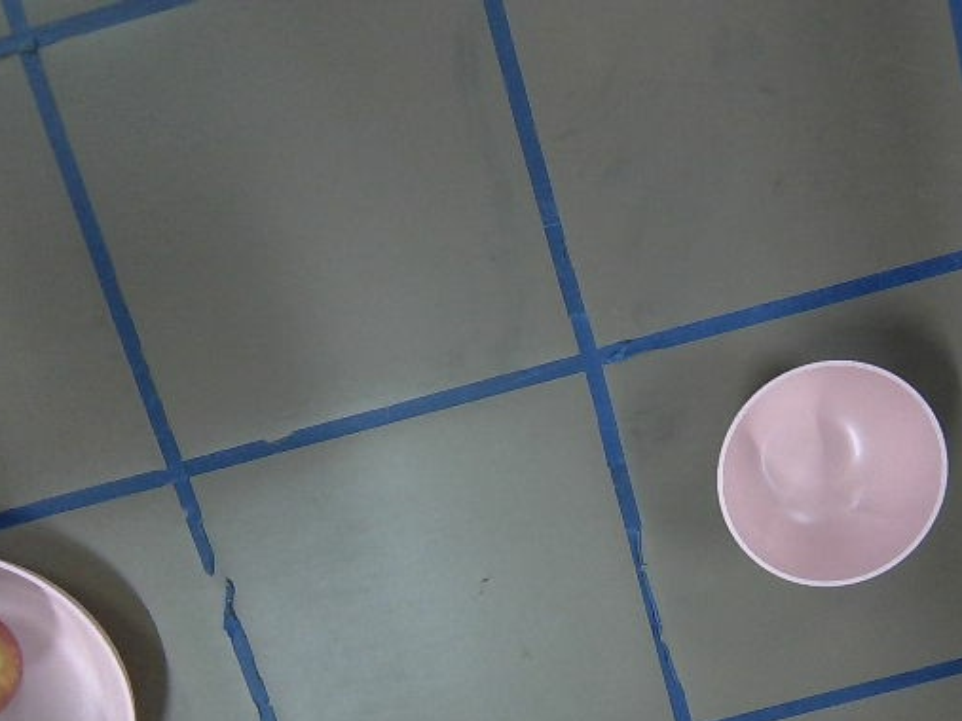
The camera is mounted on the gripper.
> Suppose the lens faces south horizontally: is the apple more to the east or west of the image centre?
east
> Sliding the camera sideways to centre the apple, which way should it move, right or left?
left
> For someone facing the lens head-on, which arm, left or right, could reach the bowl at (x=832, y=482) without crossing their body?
left
